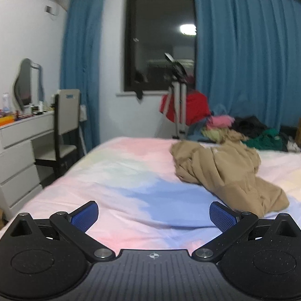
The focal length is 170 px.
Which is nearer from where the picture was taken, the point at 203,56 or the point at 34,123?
the point at 34,123

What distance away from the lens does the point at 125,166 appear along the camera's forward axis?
1.651 ft

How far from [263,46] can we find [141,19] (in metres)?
1.406

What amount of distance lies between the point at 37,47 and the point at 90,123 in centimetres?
112.1

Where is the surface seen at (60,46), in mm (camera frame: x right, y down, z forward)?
(-1099, -1298, 1641)

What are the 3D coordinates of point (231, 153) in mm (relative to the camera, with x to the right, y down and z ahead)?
(227, 8, 448)

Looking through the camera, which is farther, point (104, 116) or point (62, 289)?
point (104, 116)

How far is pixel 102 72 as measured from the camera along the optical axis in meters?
1.808

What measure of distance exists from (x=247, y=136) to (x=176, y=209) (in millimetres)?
1216

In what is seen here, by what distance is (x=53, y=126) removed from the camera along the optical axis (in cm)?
124.8

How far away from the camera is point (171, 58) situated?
1.108 meters

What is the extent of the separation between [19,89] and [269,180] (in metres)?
1.859

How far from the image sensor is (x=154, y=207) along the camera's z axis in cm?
33.4

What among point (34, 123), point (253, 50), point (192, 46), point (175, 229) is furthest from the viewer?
point (192, 46)

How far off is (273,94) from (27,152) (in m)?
2.287

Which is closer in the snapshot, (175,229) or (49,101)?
(175,229)

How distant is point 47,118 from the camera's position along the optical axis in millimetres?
1174

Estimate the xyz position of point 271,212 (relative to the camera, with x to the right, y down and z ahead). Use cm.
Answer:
(26.1, 13.0, 28.8)

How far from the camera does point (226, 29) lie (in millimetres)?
1287

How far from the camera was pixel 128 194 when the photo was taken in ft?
1.232

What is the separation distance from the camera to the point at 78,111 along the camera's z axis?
1.463m

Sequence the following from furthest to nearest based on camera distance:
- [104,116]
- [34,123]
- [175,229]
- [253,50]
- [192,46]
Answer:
1. [104,116]
2. [192,46]
3. [253,50]
4. [34,123]
5. [175,229]

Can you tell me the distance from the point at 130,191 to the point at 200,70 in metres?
1.467
